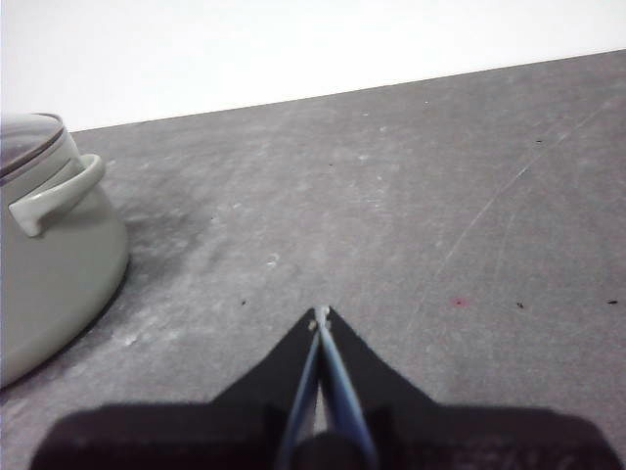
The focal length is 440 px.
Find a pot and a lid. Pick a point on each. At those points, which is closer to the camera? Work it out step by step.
Pot: pixel (64, 234), depth: about 30.5 cm
Lid: pixel (35, 127), depth: about 37.1 cm
Depths: 30.5 < 37.1
Closer: pot
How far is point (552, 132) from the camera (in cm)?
47.1
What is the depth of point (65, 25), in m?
0.788
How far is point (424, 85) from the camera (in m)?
0.696
